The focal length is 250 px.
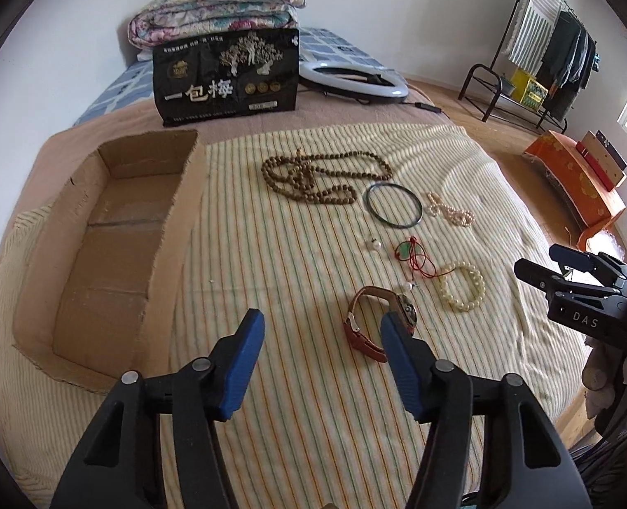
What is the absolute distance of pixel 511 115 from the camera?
1.58m

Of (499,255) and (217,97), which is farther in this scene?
(217,97)

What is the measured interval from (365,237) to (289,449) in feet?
0.68

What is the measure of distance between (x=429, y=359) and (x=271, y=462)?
6.10 inches

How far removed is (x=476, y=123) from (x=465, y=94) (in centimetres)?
57.7

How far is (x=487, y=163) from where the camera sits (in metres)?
0.36

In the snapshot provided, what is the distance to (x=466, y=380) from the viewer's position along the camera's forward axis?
61mm

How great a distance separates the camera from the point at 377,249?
9.80 inches

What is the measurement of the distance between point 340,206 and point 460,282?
6.18 inches

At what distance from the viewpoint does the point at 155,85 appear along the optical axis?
27.2cm

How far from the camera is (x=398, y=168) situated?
0.32 meters

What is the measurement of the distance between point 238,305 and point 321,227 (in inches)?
4.34

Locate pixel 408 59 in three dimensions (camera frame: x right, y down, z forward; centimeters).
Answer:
(69.2, -143.1, 136.0)

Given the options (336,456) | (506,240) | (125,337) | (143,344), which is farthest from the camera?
(506,240)

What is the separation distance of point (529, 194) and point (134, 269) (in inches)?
59.82

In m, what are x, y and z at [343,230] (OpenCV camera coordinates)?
(0.030, -0.024, 0.253)

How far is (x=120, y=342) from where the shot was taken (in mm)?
166

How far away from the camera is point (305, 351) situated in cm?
19.1

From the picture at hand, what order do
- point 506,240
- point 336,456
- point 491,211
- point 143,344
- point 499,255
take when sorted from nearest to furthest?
point 143,344 → point 336,456 → point 499,255 → point 506,240 → point 491,211

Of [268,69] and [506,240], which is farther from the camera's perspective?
[268,69]

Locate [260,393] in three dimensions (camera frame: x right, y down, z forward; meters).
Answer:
(-0.041, 0.106, 0.169)

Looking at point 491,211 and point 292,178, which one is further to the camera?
point 491,211

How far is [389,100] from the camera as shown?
0.42 meters
